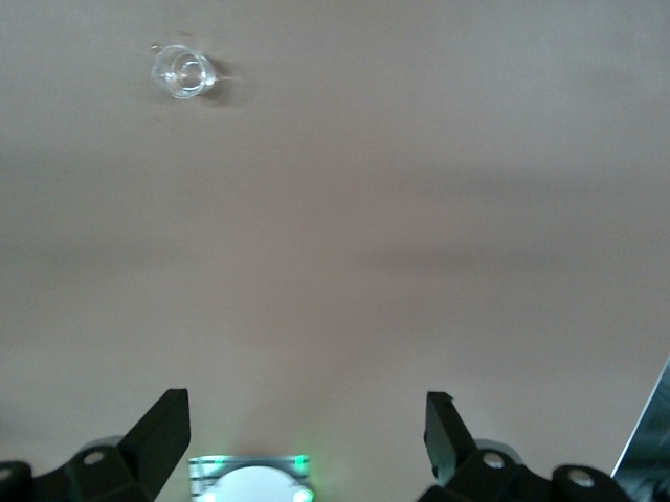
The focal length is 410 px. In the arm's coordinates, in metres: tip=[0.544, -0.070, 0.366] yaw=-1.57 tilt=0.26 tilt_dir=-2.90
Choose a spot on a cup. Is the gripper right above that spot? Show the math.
Cup: pixel (184, 74)
Spot straight below the gripper: (307, 193)
Gap right in the picture ≈ -0.131 m
Gap up in the picture ≈ 0.139 m
Picture right, in the arm's axes = (cos(yaw), sin(yaw)) = (cos(-1.57), sin(-1.57)) = (0.001, -1.000)
Picture up, in the arm's axes = (-sin(yaw), cos(yaw)) = (1.000, 0.001)
Move = gap right × picture right + gap up × picture up = -0.131 × (0.001, -1.000) + 0.139 × (1.000, 0.001) = (0.139, 0.131) m
Goal = tip + move = (0.544, -0.070) + (0.139, 0.131) = (0.683, 0.061) m
Distance to move = √(0.139² + 0.131²) = 0.191 m
Lined up (within 0.02 m)? 0.191 ≥ 0.02, so no
